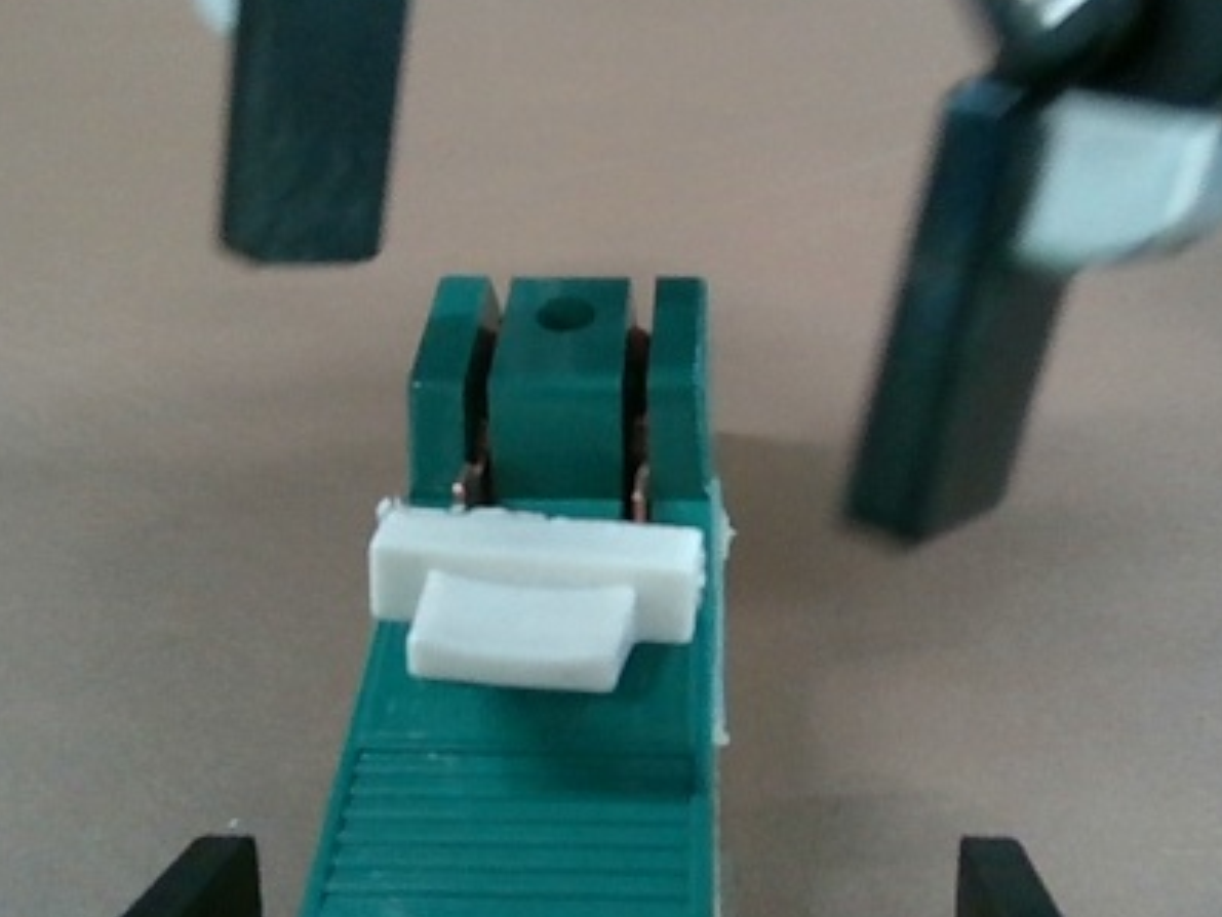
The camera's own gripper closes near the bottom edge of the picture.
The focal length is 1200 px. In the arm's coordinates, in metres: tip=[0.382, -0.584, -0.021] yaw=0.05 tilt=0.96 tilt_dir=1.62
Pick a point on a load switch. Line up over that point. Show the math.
Load switch: pixel (527, 755)
Going straight down, the gripper lands at: (608, 910)
Offset right in the picture ≈ -0.006 m
Offset up in the picture ≈ -0.005 m, after correcting for the viewing angle (in raw pixels, the point is above the landing spot)
Picture right, in the arm's axes = (cos(yaw), sin(yaw)) = (cos(0.05), sin(0.05)) = (0.999, 0.050)
Picture up, in the arm's axes = (-sin(yaw), cos(yaw)) = (-0.050, 0.999)
Move = offset right × picture right + offset up × picture up = -0.006 × (0.999, 0.050) + (-0.005) × (-0.050, 0.999) = (-0.006, -0.005) m
Goal = tip + move = (0.382, -0.584) + (-0.006, -0.005) = (0.376, -0.589) m
Distance to move = √((-0.006)² + (-0.005)²) = 0.008 m
Lined up before moving (within 0.02 m)? 0.008 < 0.02, so yes
